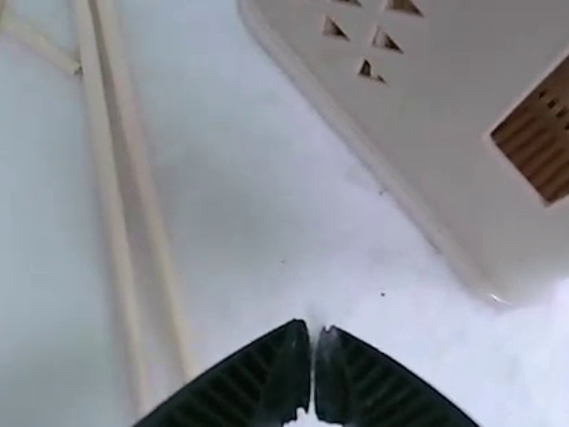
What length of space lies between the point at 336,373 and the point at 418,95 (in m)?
0.07

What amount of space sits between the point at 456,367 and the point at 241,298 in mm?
70

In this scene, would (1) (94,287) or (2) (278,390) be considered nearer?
(2) (278,390)

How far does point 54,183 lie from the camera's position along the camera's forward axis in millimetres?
189

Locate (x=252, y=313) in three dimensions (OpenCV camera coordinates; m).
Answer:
(-0.009, 0.030, 0.184)

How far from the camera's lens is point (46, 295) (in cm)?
17.9

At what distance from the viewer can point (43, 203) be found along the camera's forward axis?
0.613 ft

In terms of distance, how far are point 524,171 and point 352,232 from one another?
0.205 feet

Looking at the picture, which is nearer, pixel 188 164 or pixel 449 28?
pixel 449 28

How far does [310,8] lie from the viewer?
0.557 feet

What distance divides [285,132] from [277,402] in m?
0.11

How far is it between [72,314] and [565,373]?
0.496 feet

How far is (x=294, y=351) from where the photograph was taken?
0.12 metres

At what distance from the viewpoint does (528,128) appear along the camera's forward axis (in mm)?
138

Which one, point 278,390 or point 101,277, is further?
point 101,277

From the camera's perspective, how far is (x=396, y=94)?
0.16 m

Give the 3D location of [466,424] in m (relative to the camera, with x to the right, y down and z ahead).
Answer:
(0.029, 0.034, 0.095)

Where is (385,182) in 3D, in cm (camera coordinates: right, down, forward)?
(3.2, -1.0, 19.8)

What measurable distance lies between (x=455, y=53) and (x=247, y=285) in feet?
0.30

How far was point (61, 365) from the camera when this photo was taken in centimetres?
17.5

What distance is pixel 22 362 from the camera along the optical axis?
0.17 m
